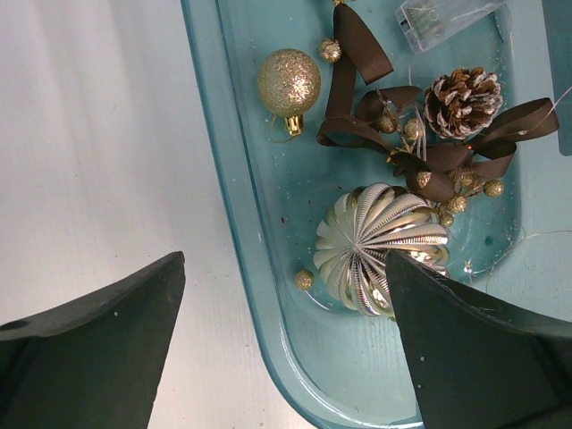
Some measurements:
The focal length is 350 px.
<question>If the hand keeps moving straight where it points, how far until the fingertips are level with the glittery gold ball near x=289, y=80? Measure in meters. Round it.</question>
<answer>0.10 m.</answer>
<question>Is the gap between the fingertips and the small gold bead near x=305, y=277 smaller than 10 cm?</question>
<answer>Yes.</answer>
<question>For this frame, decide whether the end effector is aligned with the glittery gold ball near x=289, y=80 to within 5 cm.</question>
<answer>Yes.</answer>
